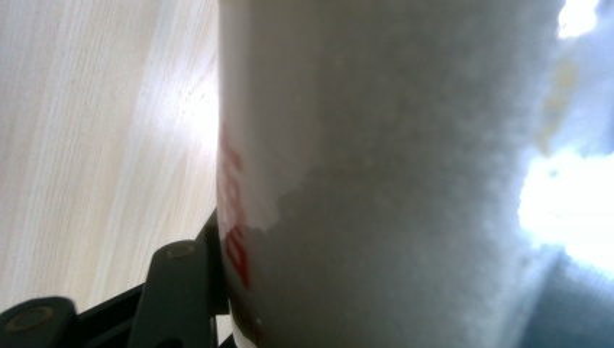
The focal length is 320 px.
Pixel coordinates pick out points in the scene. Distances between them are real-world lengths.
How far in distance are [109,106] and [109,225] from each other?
3.02 inches

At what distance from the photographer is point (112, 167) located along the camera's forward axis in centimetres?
19.3

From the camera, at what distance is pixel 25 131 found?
14.3 cm

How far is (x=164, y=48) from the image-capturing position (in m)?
0.210

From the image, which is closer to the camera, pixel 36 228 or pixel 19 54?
pixel 19 54

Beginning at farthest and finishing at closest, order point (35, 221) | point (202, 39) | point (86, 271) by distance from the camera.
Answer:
1. point (202, 39)
2. point (86, 271)
3. point (35, 221)

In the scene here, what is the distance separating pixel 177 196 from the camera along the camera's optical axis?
0.264m

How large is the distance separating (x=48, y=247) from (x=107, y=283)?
0.194 feet

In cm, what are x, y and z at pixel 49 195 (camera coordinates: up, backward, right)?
(-1.1, -16.0, -13.2)

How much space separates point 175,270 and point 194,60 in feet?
0.697

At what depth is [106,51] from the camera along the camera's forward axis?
0.171 m

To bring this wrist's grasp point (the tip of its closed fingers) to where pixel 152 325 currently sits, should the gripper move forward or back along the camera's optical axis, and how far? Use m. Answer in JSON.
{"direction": "back", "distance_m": 0.058}

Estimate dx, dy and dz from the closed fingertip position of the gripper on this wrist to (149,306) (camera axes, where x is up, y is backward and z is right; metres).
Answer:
(-0.018, 0.054, -0.038)

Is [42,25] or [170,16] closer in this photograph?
[42,25]

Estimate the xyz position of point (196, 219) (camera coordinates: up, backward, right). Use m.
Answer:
(-0.044, -0.303, -0.106)

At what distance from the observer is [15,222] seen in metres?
0.148

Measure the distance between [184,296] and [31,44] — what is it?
0.480 ft

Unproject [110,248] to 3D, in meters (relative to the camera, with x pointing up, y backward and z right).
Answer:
(-0.050, -0.208, -0.130)

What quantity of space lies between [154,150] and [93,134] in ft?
0.165

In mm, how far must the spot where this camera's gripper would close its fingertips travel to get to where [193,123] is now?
187

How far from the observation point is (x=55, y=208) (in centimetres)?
16.5

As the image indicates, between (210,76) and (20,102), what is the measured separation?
147 mm

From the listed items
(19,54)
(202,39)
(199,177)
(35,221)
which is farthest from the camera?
(199,177)

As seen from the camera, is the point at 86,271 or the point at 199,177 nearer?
the point at 86,271

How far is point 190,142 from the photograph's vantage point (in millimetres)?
263

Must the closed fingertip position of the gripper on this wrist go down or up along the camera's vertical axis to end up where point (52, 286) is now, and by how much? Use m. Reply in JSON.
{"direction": "down", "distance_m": 0.056}

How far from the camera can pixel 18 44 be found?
133mm
